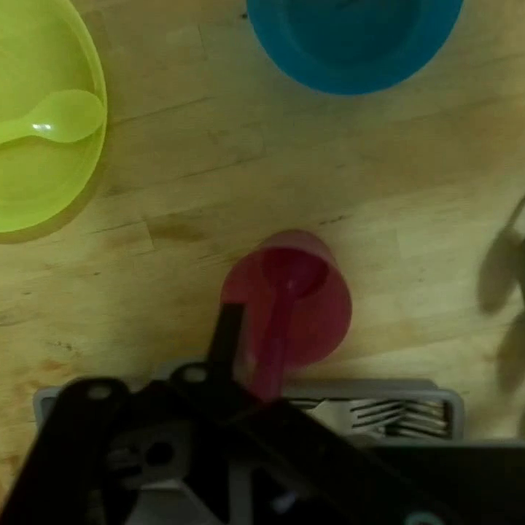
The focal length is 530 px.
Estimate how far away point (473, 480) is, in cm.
8.7
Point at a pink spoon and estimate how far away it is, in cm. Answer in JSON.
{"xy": [278, 320], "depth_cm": 32.1}
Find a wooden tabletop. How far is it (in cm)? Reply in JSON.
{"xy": [437, 174], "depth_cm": 36.1}
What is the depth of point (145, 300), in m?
0.407
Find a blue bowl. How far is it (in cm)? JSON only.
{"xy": [355, 44], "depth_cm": 33.9}
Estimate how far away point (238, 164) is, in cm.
37.0
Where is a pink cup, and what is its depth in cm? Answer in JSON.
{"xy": [327, 320], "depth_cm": 31.7}
